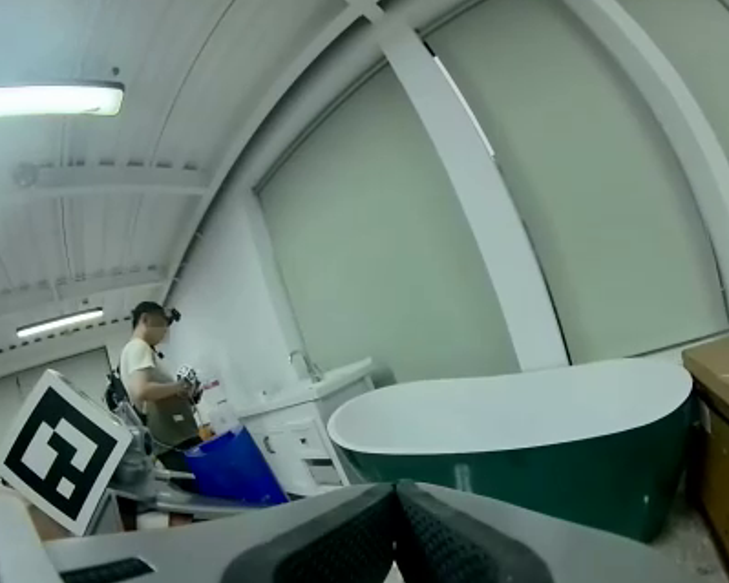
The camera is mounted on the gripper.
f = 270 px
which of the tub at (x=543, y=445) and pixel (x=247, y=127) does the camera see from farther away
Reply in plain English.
I think pixel (x=247, y=127).

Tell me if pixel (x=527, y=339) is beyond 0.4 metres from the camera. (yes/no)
yes

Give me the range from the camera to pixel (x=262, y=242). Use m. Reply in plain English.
Roughly 2.17 metres from the viewpoint.

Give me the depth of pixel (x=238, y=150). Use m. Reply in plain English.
It's about 1.99 metres away.

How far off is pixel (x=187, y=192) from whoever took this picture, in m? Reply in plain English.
I'd estimate 2.15 metres.

